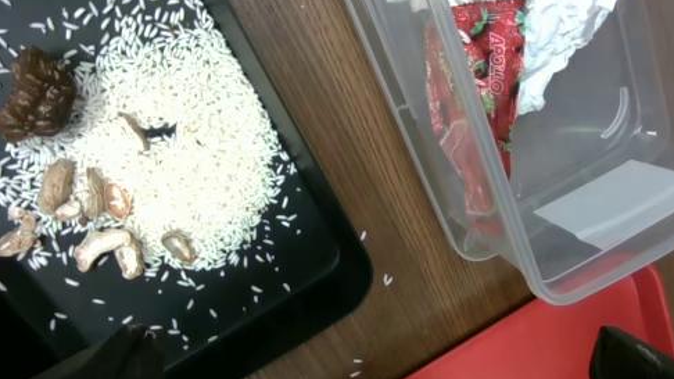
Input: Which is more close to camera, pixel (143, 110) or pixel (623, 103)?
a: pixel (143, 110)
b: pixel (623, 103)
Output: a
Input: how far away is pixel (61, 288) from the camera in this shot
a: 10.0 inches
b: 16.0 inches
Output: a
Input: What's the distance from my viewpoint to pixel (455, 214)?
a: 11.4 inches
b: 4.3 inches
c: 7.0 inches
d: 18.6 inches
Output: a
